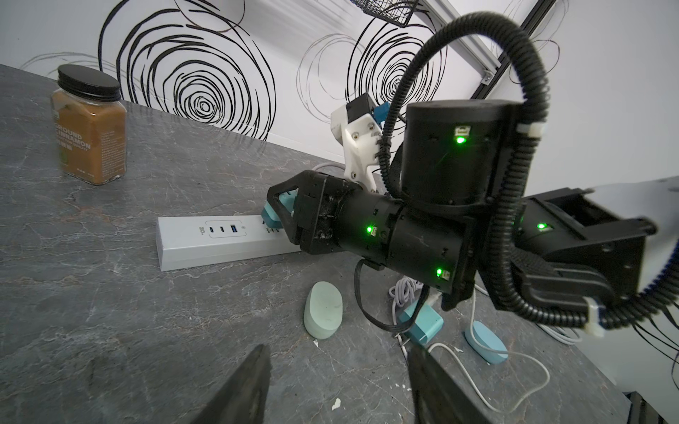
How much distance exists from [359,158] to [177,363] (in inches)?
8.67

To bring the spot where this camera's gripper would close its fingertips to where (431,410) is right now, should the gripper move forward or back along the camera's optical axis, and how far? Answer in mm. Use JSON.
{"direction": "back", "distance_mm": 23}

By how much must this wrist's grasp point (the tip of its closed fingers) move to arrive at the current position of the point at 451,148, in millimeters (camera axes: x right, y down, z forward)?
(61, -84, 33)

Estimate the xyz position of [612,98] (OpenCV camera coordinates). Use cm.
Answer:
(65.6, -26.0, 56.5)

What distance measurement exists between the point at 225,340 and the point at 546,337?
62.7cm

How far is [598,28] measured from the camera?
1.963 feet

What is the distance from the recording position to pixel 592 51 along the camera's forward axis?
0.602 metres

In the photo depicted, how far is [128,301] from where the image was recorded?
0.668 ft

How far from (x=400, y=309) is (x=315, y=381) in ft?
0.570

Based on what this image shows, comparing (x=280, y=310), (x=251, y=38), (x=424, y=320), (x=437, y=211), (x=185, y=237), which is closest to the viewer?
(x=437, y=211)

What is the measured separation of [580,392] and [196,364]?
60.4 cm

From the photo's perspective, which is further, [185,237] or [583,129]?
[583,129]

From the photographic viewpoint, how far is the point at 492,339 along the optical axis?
364 millimetres

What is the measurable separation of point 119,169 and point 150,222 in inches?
3.19

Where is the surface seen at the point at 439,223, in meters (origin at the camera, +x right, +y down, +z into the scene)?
(0.066, 0.006, 0.153)

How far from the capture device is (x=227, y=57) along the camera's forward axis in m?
0.488

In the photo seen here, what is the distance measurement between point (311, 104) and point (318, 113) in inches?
1.15

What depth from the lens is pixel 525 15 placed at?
0.696 m

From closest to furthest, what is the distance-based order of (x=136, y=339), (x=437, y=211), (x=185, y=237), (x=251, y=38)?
(x=437, y=211) < (x=136, y=339) < (x=185, y=237) < (x=251, y=38)

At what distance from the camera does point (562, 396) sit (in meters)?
0.381

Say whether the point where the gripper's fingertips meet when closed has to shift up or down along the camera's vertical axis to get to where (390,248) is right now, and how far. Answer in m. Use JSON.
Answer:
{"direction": "up", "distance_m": 0.028}

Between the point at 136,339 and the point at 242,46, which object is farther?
the point at 242,46

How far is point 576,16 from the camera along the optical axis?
2.081 feet

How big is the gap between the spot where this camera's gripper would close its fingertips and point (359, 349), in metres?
0.203

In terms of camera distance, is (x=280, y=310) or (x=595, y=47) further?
(x=595, y=47)

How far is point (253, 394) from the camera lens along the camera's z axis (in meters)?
0.076

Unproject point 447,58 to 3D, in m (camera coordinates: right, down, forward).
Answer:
(0.317, -0.423, 0.683)
